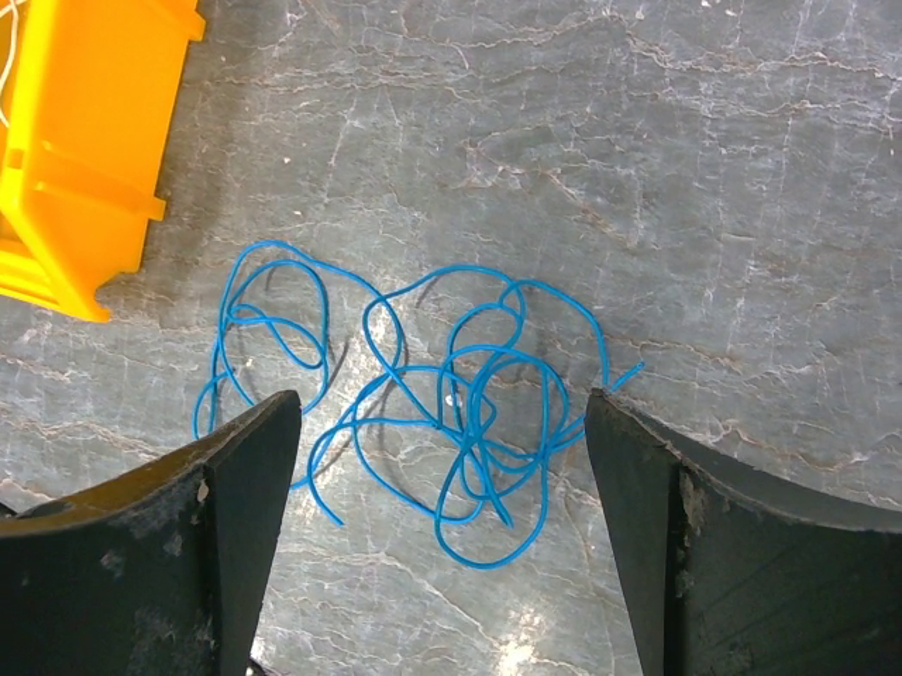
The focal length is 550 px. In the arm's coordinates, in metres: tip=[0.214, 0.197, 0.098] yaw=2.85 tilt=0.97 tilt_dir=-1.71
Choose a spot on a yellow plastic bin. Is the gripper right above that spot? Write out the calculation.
Yellow plastic bin: at (89, 95)
Where the gripper would land: (484, 396)
Error right in the image ≈ -0.145 m
Error up in the image ≈ 0.118 m
Image right, in the arm's axes = (cos(yaw), sin(yaw)) = (cos(2.85), sin(2.85)) = (-0.958, 0.287)
Image up, in the arm's axes = (-sin(yaw), cos(yaw)) = (-0.287, -0.958)
Move = error right × image right + error up × image up = -0.145 × (-0.958, 0.287) + 0.118 × (-0.287, -0.958) = (0.105, -0.155) m
Target = tip + move = (0.214, 0.197) + (0.105, -0.155) = (0.319, 0.042) m
Length of the move = √(0.105² + (-0.155)²) = 0.187 m
Lined up (within 0.02 m)? 0.187 ≥ 0.02, so no
